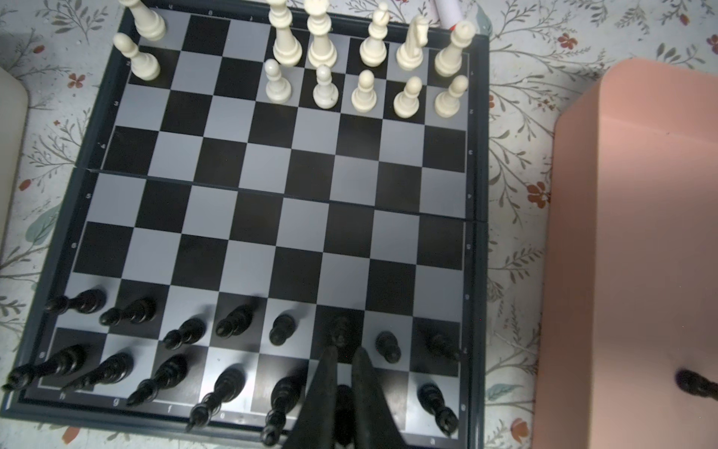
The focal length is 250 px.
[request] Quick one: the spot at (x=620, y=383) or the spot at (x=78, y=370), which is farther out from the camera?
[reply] The spot at (x=620, y=383) is further away.
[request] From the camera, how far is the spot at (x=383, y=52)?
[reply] That's 16.3 cm.
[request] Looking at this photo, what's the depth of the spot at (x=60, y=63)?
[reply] Maybe 18.3 cm.
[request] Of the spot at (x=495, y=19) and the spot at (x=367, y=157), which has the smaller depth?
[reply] Looks like the spot at (x=367, y=157).
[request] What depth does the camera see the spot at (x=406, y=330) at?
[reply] 14.1 cm, roughly.
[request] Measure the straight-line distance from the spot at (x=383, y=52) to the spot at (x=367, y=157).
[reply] 6.6 cm or so.
